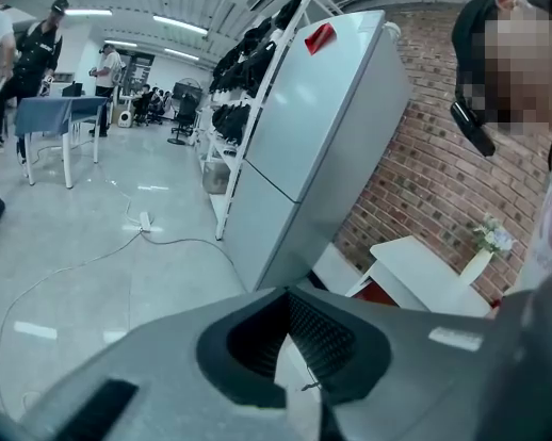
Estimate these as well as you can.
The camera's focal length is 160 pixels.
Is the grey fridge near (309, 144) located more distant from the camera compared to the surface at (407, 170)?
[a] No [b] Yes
[a] No
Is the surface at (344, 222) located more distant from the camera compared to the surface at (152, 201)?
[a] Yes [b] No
[b] No
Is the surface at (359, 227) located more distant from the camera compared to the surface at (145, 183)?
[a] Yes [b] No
[b] No
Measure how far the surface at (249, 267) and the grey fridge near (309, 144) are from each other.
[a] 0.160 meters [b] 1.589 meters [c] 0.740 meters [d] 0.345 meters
[c] 0.740 meters
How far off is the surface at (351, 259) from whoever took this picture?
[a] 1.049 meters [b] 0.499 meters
[a] 1.049 meters
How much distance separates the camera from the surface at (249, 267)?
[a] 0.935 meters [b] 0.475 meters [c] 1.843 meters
[a] 0.935 meters
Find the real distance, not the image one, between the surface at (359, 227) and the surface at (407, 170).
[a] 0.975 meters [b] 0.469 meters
[b] 0.469 meters
